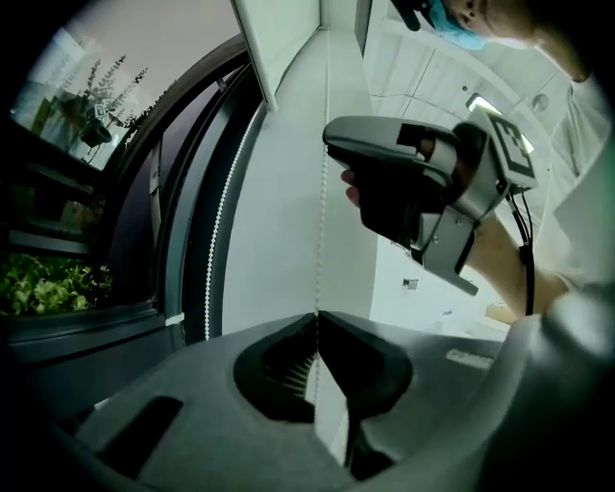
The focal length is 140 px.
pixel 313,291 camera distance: 0.202 metres.
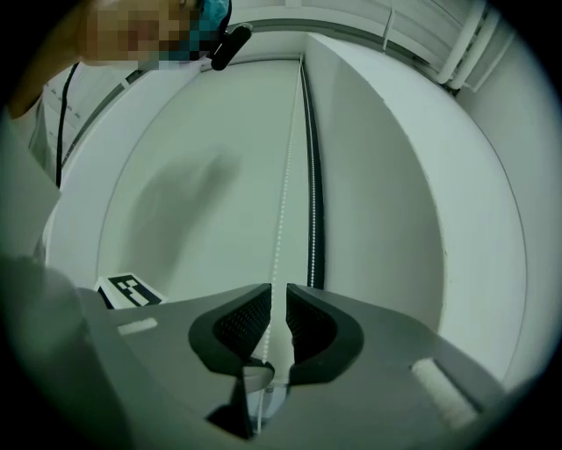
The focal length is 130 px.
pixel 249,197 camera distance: 0.271 metres.
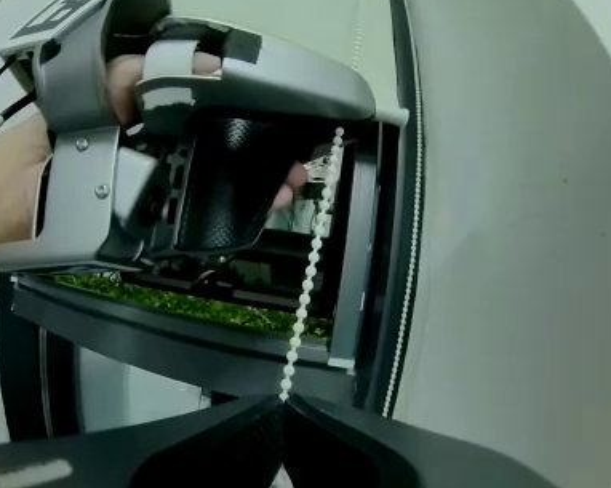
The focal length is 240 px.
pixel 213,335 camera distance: 0.289 metres.
